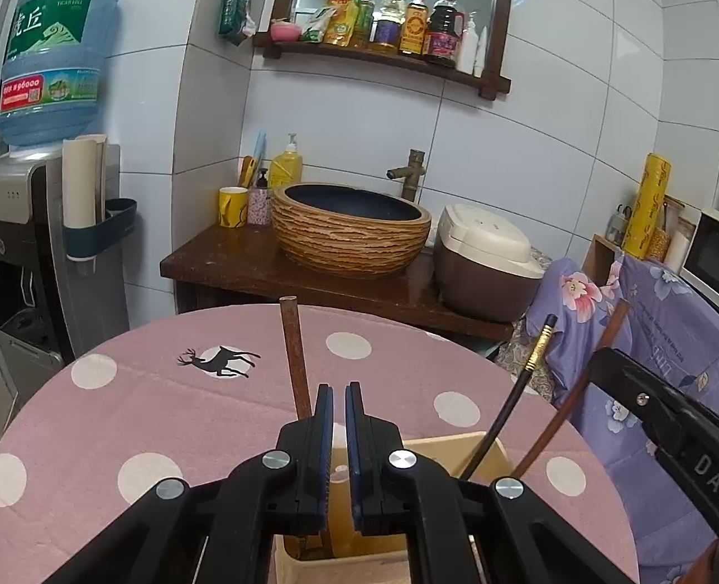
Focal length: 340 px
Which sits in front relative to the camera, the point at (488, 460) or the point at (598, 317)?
The point at (488, 460).
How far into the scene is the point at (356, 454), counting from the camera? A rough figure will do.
83 millimetres.
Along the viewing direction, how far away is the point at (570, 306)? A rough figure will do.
665 millimetres.
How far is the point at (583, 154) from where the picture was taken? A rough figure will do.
934 millimetres.
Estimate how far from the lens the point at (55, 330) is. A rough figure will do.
501 millimetres.
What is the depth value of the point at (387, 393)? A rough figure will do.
443 millimetres.
